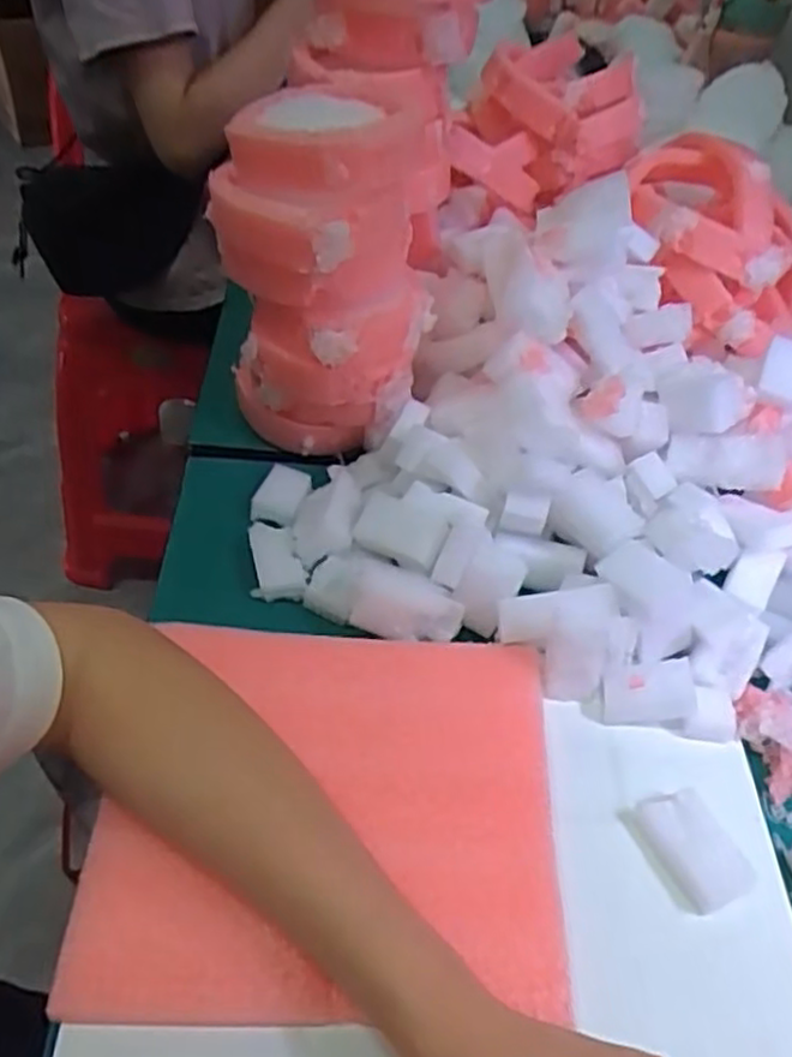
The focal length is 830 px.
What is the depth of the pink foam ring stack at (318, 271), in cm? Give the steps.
Opposite edges: (314, 86), (320, 456)
True span ~ 21.4 cm
Span in pixels = sqrt((320 - 314)**2 + (456 - 86)**2) = 370 px
Depth = focal length * true span / span in pixels = 830 * 21.4 / 370 = 48.0 cm
